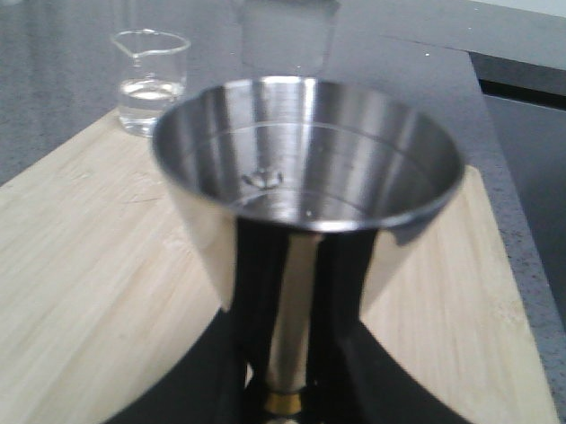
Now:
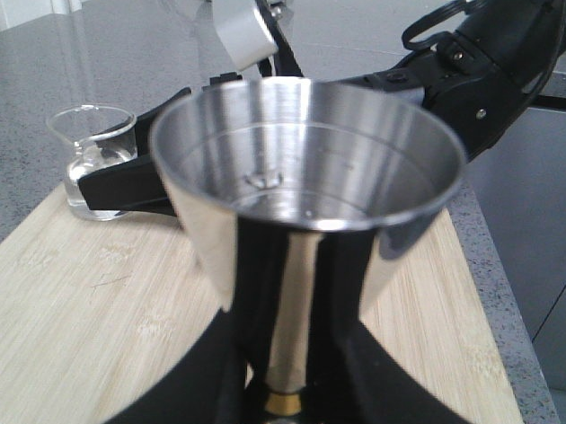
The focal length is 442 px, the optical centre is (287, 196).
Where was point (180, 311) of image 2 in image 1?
hidden
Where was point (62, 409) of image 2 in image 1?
[85, 296]
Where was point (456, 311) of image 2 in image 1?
[481, 265]
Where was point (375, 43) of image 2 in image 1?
[419, 35]
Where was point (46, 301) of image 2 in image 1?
[79, 209]
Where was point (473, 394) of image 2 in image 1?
[492, 337]
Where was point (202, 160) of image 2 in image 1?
moved
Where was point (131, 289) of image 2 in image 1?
[160, 209]
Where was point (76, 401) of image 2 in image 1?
[99, 292]
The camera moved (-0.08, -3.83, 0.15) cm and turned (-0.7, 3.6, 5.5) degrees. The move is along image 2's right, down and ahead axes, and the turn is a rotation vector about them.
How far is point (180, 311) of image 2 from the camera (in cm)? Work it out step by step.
Same point in image 1: hidden, so can't triangulate
Depth ≈ 23.0 cm
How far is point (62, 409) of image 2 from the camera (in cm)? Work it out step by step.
Same point in image 1: (85, 296)
Lens distortion: small
Without the rotation = (85, 296) rotated by (0.7, -3.6, -5.5) degrees = (62, 314)
Parallax in y = 314 − 409 = -95 px
Pixels from centre = 314 − 196 = 118 px
Depth = (focal length × move down − pixels from centre × move ahead) ÷ parallax = (442 × (-3.83) − 118 × 0.15) ÷ (-95) = (-1692.86 − 17.7) ÷ (-95) = -1710.56 ÷ (-95) = 18.0 cm
